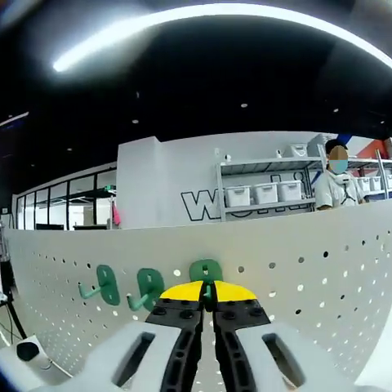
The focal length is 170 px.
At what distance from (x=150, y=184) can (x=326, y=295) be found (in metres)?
2.700

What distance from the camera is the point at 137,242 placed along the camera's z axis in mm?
142

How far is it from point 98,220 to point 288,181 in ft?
12.209

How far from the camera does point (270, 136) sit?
8.555ft

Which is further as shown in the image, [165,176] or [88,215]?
[88,215]

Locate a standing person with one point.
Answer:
(337, 184)

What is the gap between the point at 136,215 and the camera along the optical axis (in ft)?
8.422

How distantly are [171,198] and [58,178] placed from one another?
12.144 ft

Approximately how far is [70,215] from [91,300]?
4679 millimetres

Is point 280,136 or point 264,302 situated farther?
point 280,136

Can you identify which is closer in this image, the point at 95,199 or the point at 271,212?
the point at 271,212

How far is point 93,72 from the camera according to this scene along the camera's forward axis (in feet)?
4.882

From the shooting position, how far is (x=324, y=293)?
10.5 cm

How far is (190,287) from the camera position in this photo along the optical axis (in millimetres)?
94

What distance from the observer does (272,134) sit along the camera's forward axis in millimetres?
2607

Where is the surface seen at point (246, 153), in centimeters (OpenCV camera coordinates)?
(79.8, -67.9, 262.7)

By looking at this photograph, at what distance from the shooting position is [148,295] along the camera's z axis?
0.437ft

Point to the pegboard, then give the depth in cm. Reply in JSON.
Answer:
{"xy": [318, 269], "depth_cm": 11.1}

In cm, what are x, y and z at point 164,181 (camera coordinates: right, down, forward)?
(-50.7, -23.1, 275.1)
